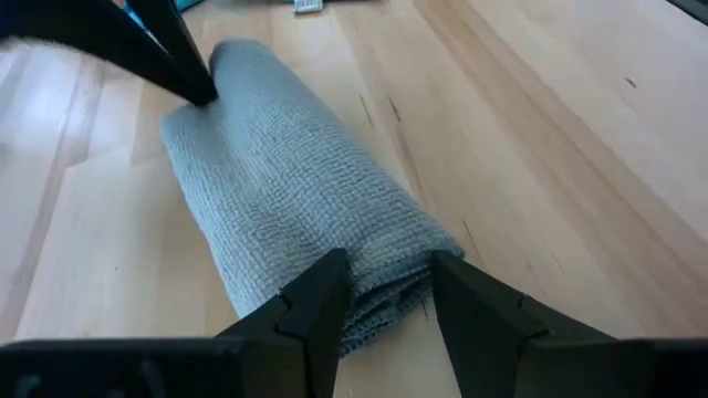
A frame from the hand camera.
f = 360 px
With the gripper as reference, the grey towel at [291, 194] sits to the left.
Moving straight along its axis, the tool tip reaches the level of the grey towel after 1.6 cm.
